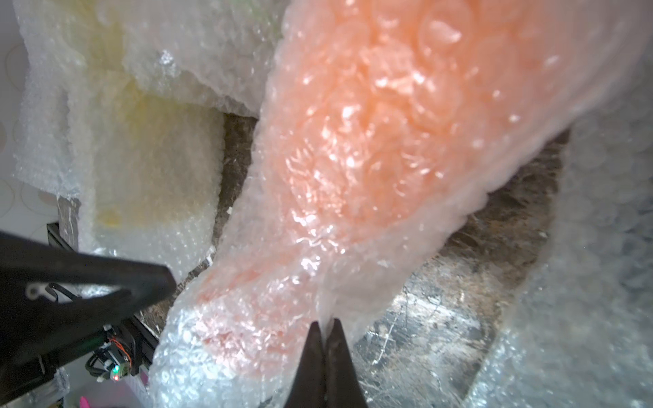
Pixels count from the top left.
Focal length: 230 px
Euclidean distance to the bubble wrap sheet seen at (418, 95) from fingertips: 88 millimeters
